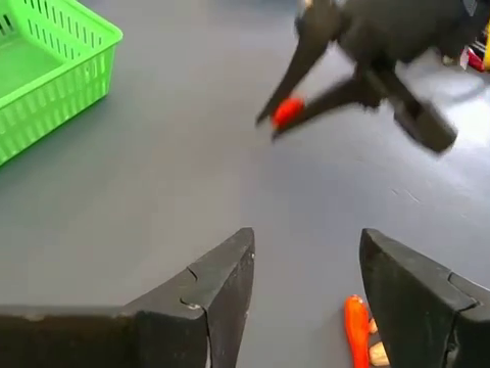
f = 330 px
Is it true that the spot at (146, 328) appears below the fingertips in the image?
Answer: yes
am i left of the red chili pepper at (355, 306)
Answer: yes
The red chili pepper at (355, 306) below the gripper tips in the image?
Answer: yes
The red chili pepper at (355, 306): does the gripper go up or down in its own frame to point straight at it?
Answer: down
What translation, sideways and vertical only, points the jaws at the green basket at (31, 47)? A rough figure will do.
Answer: left 211 mm, up 71 mm
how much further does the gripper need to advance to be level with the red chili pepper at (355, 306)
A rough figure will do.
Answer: 89 mm
